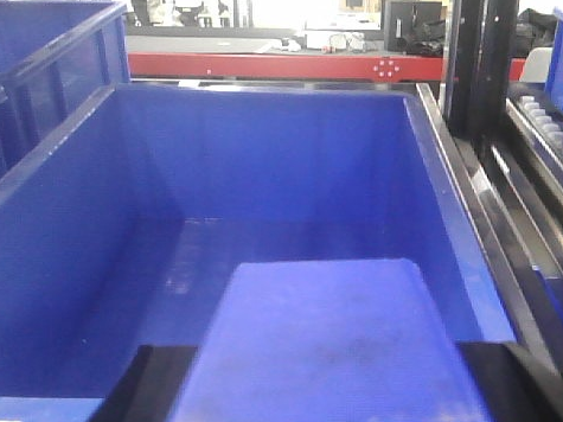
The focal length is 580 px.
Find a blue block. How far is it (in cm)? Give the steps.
Pixel: (328, 409)
Edges: (180, 393), (477, 393)
Apparent size = 477 - 180 = 297 px
True size: about 3.6 cm
Depth = focal length * true size / apparent size = 580 * 3.6 / 297 = 7.0 cm
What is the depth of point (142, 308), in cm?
58.1
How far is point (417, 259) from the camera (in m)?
0.514
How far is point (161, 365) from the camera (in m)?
0.098
